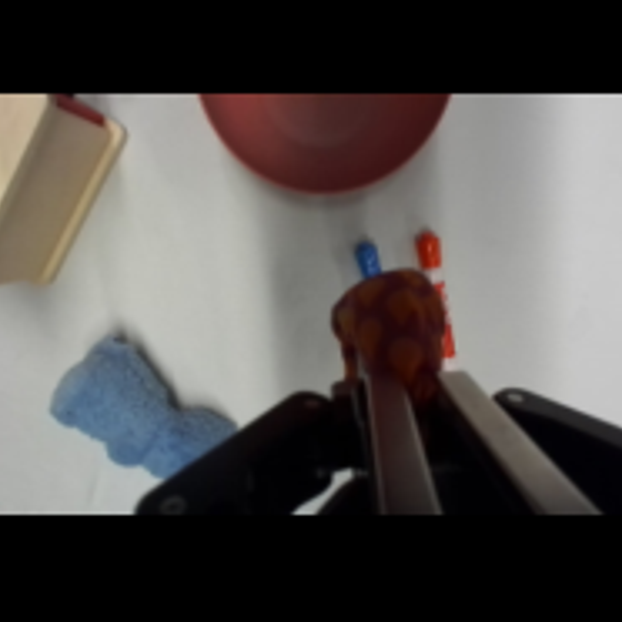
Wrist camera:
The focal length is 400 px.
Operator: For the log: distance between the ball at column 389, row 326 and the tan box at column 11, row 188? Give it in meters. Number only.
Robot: 0.24
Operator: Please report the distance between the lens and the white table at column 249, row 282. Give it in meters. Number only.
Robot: 0.35
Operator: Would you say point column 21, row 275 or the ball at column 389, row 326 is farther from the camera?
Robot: point column 21, row 275
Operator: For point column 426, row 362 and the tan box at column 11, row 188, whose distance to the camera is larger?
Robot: tan box at column 11, row 188
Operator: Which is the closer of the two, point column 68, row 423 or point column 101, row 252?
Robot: point column 68, row 423
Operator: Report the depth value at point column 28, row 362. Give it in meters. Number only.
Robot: 0.37
